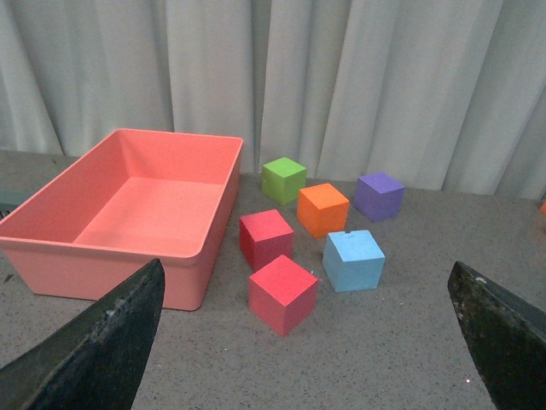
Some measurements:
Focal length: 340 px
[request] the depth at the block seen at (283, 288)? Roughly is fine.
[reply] 15 in
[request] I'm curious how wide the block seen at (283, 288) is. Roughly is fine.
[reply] 3 in
